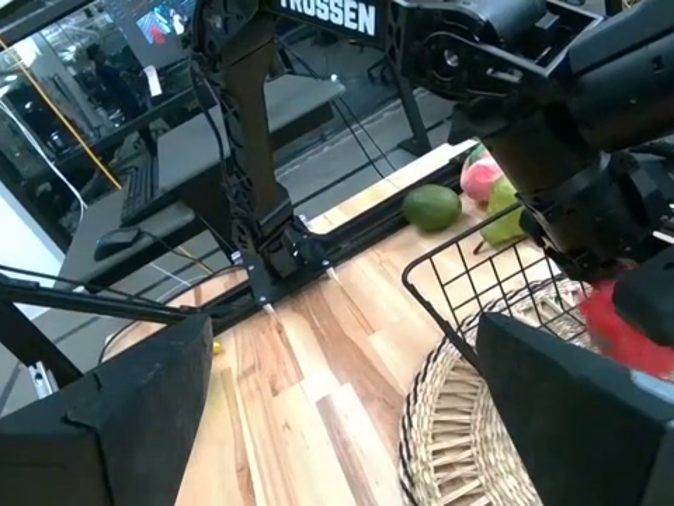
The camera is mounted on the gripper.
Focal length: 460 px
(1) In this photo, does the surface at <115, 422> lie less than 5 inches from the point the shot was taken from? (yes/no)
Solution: Yes.
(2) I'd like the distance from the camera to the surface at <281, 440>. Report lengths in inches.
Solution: 18.5
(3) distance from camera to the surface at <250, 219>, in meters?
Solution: 0.617
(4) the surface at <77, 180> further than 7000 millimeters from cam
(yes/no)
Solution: No.
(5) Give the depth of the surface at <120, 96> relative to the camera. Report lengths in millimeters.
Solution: 3250
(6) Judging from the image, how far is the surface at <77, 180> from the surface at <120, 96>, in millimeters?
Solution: 736
